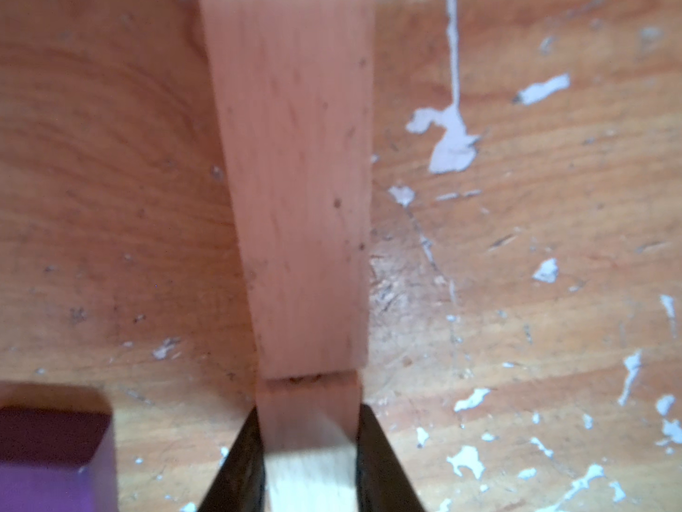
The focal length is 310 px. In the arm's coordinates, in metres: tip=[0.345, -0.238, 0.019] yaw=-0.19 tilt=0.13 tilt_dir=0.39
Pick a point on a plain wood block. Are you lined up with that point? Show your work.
Plain wood block: pixel (310, 478)
Spot straight below the gripper: (310, 421)
Offset right in the picture ≈ -0.002 m
Offset up in the picture ≈ 0.001 m
Picture right, in the arm's axes = (cos(yaw), sin(yaw)) = (cos(-0.19), sin(-0.19)) = (0.982, -0.189)
Picture up, in the arm's axes = (-sin(yaw), cos(yaw)) = (0.189, 0.982)
Move = offset right × picture right + offset up × picture up = -0.002 × (0.982, -0.189) + 0.001 × (0.189, 0.982) = (-0.002, 0.001) m
Target = tip + move = (0.345, -0.238) + (-0.002, 0.001) = (0.343, -0.237) m
Distance to move = √((-0.002)² + 0.001²) = 0.002 m
Lined up (within 0.02 m)? 0.002 < 0.02, so yes
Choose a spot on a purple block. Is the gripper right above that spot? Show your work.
Purple block: pixel (35, 463)
Spot straight below the gripper: (310, 421)
Offset right in the picture ≈ -0.070 m
Offset up in the picture ≈ 0.007 m (measured in the arm's xy plane; from this camera angle, the point appears below the landing spot)
Picture right, in the arm's axes = (cos(yaw), sin(yaw)) = (cos(-0.19), sin(-0.19)) = (0.982, -0.189)
Picture up, in the arm's axes = (-sin(yaw), cos(yaw)) = (0.189, 0.982)
Move = offset right × picture right + offset up × picture up = -0.070 × (0.982, -0.189) + 0.007 × (0.189, 0.982) = (-0.067, 0.020) m
Target = tip + move = (0.345, -0.238) + (-0.067, 0.020) = (0.278, -0.218) m
Distance to move = √((-0.067)² + 0.020²) = 0.070 m
Lined up (within 0.02 m)? 0.070 ≥ 0.02, so no
